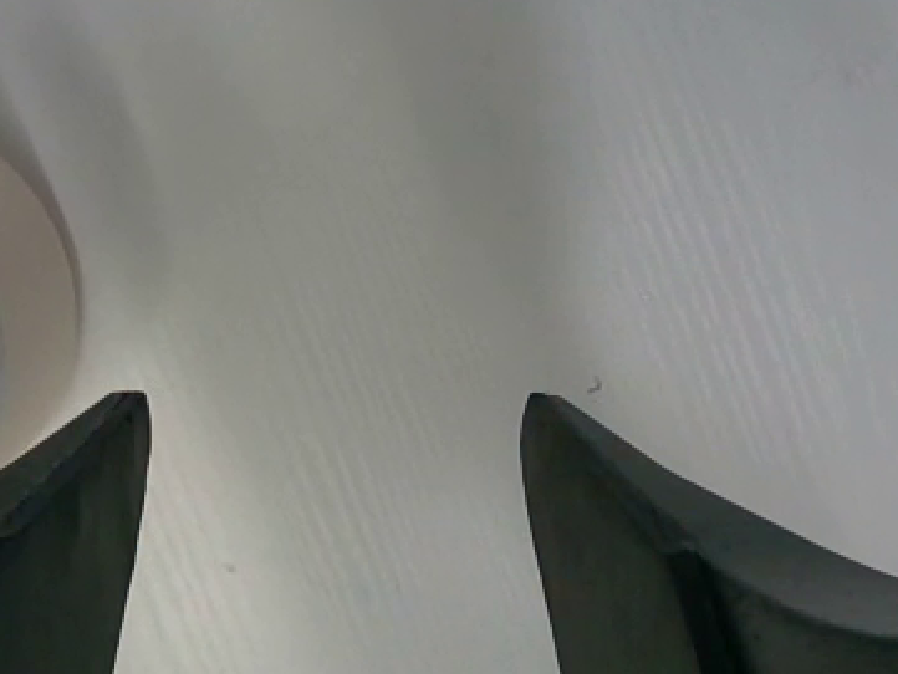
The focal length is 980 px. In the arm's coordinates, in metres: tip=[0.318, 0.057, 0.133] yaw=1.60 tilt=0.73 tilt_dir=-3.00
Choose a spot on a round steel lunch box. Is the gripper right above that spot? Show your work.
Round steel lunch box: at (23, 272)
Going straight down, the gripper lands at: (382, 298)
Gap right in the image ≈ -0.085 m
Gap up in the image ≈ 0.011 m
Image right, in the arm's axes = (cos(yaw), sin(yaw)) = (cos(1.60), sin(1.60)) = (-0.029, 1.000)
Image up, in the arm's axes = (-sin(yaw), cos(yaw)) = (-1.000, -0.029)
Move = gap right × image right + gap up × image up = -0.085 × (-0.029, 1.000) + 0.011 × (-1.000, -0.029) = (-0.009, -0.085) m
New position = tip + move = (0.318, 0.057) + (-0.009, -0.085) = (0.309, -0.028) m
Distance to move = √((-0.009)² + (-0.085)²) = 0.085 m
Lined up (within 0.02 m)? 0.085 ≥ 0.02, so no
